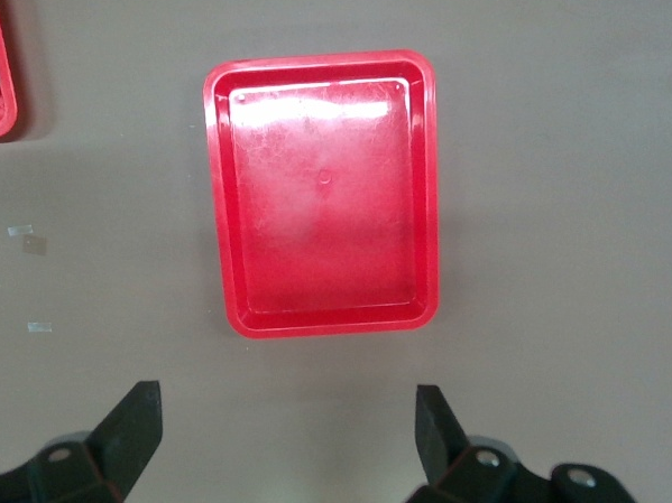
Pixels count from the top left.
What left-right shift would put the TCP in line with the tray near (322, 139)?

right: 1.6 centimetres

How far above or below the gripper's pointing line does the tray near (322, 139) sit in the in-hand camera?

up: 13.4 centimetres

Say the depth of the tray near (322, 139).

52.9 centimetres

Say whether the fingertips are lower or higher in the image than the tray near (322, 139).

lower

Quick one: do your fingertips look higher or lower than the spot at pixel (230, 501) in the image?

higher

